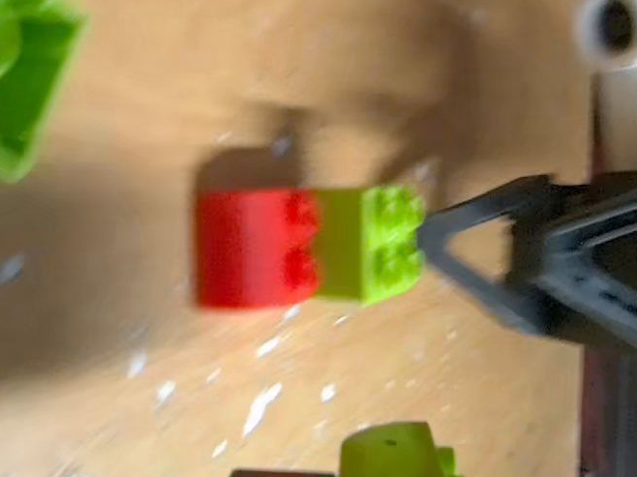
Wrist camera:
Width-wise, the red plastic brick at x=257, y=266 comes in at 3 centimetres.
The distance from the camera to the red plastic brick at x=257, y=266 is 18 centimetres.
